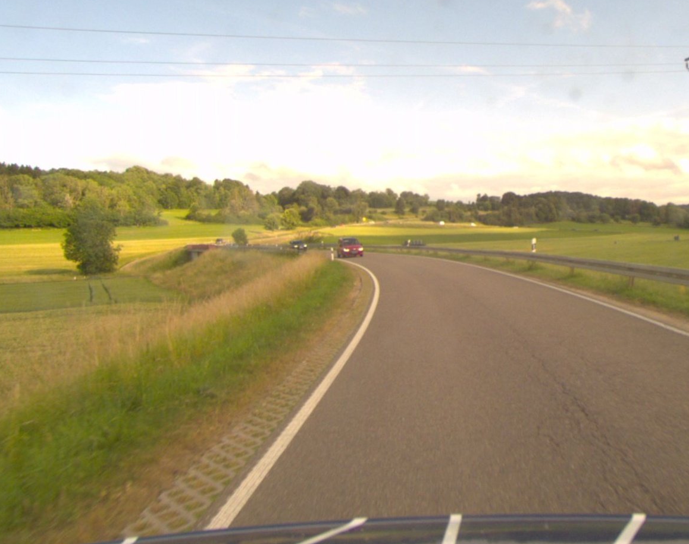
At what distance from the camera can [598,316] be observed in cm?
963

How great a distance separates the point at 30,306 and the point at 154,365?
61.3m

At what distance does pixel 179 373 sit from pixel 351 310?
5.75 meters

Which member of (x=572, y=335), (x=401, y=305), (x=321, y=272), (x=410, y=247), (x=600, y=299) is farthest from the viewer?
(x=410, y=247)

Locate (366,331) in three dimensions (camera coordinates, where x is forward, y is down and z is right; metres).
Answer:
(10.37, 1.11, 0.49)

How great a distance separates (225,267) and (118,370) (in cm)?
7779

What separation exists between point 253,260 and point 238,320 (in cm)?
6609

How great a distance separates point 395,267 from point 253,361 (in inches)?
877

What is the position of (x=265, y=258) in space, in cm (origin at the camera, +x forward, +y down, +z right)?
(7328, -187, -942)

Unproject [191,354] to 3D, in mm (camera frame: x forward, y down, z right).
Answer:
(9356, 1295, -2290)

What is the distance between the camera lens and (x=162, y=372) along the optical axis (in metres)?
8.81

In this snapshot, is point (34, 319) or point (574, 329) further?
point (34, 319)

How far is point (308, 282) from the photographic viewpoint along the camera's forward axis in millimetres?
20714

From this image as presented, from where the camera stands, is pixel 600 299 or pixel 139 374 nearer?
pixel 139 374

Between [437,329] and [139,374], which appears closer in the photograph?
[139,374]

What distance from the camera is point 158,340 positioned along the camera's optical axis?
32.6 feet

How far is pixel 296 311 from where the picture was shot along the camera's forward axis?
13.0 metres

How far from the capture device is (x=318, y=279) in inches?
994

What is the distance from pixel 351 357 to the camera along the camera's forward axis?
8.20m

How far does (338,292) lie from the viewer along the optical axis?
17.8 meters

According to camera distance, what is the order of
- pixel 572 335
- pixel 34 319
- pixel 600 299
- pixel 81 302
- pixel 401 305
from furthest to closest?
pixel 81 302
pixel 34 319
pixel 401 305
pixel 600 299
pixel 572 335

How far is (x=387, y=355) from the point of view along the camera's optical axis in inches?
314

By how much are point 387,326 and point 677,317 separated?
538 cm
